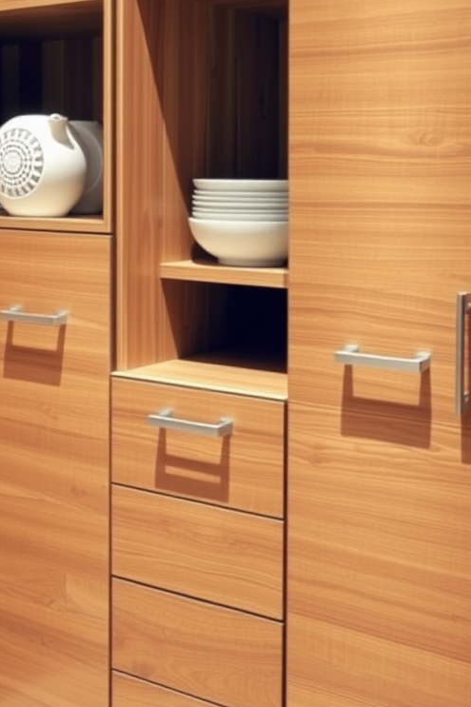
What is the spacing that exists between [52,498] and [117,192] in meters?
0.59

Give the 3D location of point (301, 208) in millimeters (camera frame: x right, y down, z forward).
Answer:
(104, -229, 1758)

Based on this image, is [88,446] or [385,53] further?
[88,446]

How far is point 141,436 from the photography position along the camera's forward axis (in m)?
1.97

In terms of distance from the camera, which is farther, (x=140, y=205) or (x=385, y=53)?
(x=140, y=205)

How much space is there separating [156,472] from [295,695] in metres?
0.44

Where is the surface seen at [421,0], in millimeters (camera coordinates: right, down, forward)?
(269, -511, 1597)

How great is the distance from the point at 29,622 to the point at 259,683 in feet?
1.75

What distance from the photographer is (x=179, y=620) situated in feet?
6.38

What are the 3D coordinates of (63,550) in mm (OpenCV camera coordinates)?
(-324, 370, 2103)

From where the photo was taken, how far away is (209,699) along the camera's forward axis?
75.6 inches

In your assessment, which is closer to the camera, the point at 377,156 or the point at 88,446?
the point at 377,156

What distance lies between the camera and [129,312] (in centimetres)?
201

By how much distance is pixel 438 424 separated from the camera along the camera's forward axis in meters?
1.64

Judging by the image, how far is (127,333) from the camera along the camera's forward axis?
2012 millimetres

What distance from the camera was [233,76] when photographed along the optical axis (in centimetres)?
223

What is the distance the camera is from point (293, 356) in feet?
5.84

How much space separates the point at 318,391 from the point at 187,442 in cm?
28

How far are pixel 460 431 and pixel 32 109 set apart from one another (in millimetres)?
1422

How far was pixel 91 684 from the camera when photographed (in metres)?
2.08

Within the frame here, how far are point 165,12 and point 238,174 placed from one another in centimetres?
37
